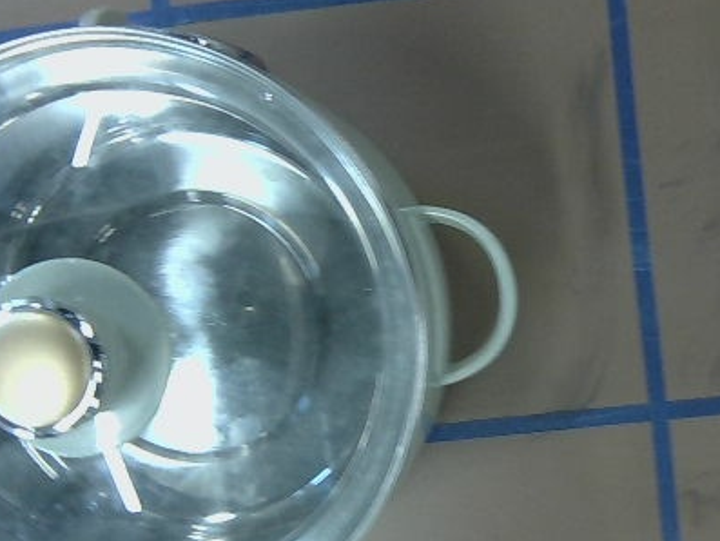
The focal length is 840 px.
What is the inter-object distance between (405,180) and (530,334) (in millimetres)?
107

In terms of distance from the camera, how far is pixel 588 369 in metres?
0.440

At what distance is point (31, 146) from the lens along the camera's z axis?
38.7 cm

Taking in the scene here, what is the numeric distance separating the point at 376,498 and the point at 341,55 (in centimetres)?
24.3

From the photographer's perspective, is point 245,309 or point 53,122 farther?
point 245,309

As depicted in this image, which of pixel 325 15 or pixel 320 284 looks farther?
pixel 325 15

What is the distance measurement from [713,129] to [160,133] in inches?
10.89

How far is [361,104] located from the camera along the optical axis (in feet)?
1.497

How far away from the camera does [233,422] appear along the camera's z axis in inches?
16.29

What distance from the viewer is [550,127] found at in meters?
0.441

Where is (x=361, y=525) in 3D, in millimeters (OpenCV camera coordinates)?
(1, 100, 326)

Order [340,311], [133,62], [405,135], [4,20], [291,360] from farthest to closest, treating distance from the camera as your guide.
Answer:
[4,20], [405,135], [291,360], [340,311], [133,62]

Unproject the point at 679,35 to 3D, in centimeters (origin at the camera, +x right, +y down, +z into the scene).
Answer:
(16.7, -12.4, 42.9)

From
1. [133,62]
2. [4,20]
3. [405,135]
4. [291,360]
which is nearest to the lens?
[133,62]

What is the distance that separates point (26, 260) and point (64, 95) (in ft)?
0.287

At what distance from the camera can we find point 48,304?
0.292 m

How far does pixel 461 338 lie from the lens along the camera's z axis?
0.451m

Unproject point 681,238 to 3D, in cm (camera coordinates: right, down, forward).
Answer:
(17.0, -1.7, 43.1)

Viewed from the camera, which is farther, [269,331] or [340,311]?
[269,331]

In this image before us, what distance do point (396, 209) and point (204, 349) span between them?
136mm

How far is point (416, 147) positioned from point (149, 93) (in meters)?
0.147

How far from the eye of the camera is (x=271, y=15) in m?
0.463

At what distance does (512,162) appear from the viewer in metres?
0.444
